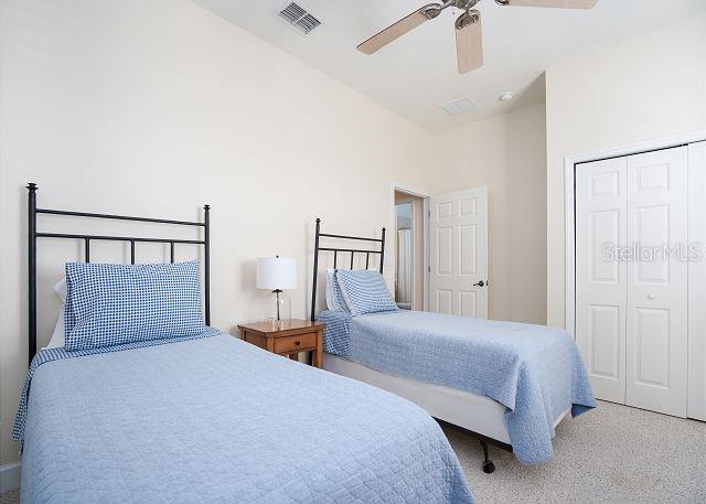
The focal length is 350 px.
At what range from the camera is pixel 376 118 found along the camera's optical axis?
387 cm

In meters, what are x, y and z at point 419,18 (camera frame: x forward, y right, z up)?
(1.87, 0.35, 1.24)

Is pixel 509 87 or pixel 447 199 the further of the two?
pixel 447 199

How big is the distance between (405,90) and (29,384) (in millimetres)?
3561

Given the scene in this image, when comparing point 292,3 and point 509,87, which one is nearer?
point 292,3

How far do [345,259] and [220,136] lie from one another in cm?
161

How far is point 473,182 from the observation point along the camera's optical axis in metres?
4.27

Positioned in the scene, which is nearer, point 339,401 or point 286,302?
point 339,401

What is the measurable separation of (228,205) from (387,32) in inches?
60.4

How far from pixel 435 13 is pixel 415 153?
258 centimetres

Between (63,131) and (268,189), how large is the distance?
1293 millimetres

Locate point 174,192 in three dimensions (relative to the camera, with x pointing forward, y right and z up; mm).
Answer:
(2289, -1155, 386)

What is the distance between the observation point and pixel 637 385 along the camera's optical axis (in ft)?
9.05

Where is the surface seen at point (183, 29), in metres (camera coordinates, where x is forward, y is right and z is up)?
(2.36, -1.13, 1.49)

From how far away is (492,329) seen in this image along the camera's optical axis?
2.30 m

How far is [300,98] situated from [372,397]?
2.73 meters

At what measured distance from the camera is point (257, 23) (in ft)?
8.56

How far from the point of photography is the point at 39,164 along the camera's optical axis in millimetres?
1809

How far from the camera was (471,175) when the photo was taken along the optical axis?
169 inches

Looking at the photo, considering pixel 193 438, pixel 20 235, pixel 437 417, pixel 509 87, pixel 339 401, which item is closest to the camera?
pixel 193 438

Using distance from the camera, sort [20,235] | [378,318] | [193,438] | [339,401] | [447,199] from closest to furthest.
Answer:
[193,438] < [339,401] < [20,235] < [378,318] < [447,199]

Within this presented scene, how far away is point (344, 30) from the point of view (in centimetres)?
266

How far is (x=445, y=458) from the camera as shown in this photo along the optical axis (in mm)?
1016
